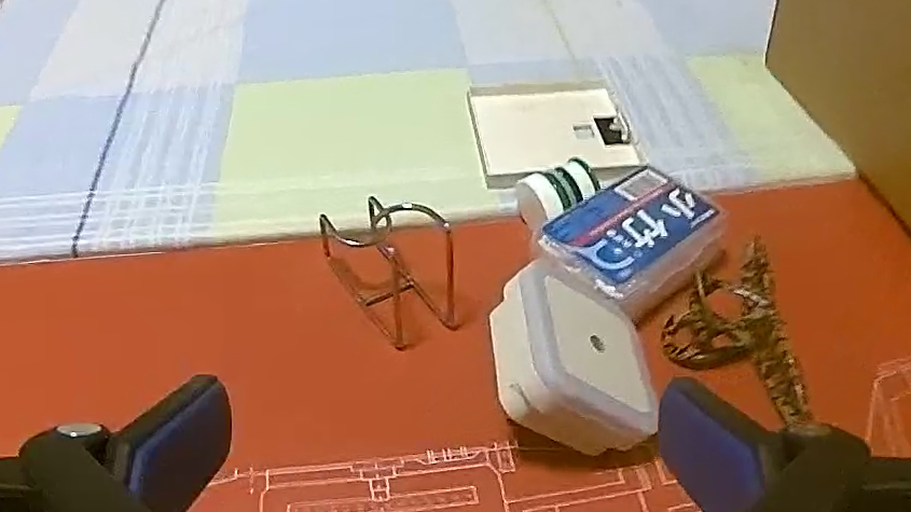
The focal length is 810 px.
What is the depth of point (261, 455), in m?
0.294
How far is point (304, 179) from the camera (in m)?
0.422
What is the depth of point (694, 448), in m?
0.123
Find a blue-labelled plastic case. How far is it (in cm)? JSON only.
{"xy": [631, 243], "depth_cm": 34.6}
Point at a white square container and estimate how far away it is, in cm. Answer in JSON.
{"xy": [576, 371], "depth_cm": 27.2}
